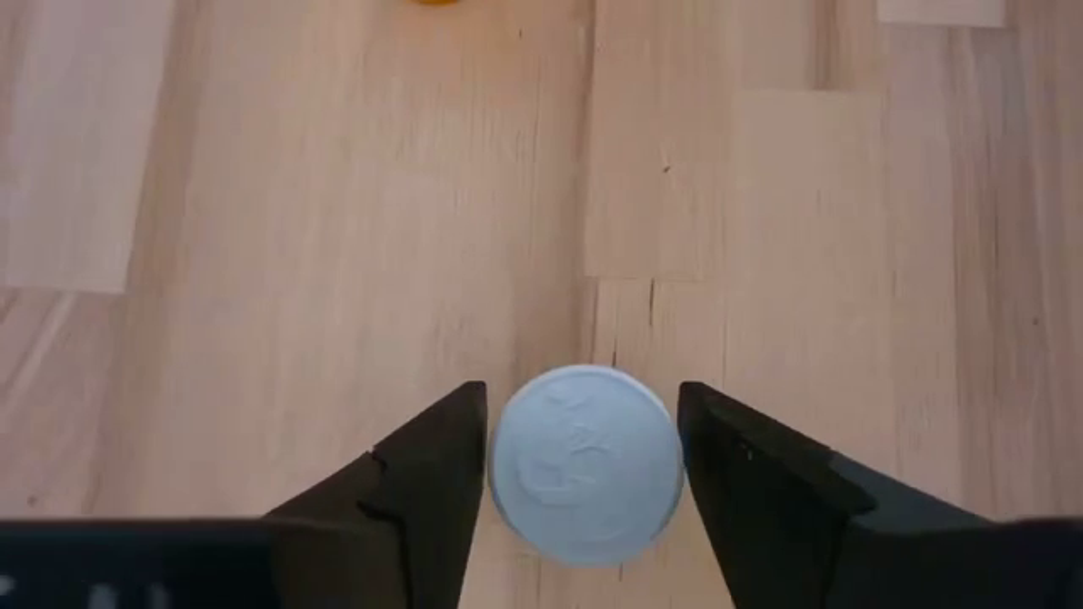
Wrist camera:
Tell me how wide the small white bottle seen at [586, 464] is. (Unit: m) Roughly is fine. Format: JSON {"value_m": 0.03}
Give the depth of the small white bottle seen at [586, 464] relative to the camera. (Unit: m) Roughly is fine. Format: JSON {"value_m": 0.09}
